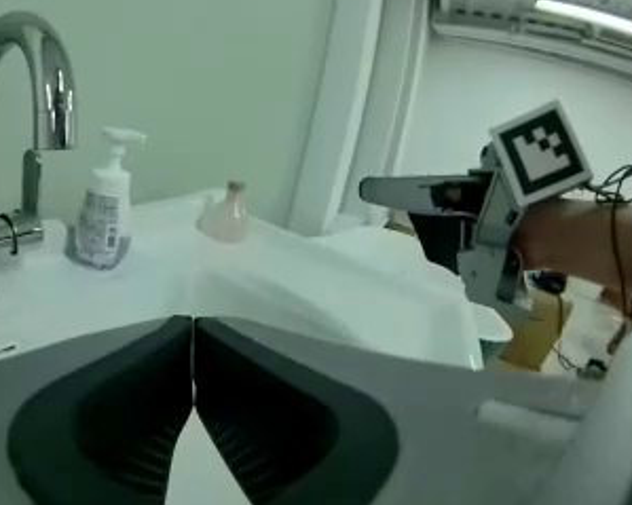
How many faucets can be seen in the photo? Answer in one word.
One
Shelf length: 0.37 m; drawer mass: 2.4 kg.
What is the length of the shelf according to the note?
The shelf is 0.37 m long.
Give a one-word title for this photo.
Washbasin
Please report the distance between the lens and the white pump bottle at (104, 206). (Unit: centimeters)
About 29.4 cm.
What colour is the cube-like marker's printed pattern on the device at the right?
Black and white
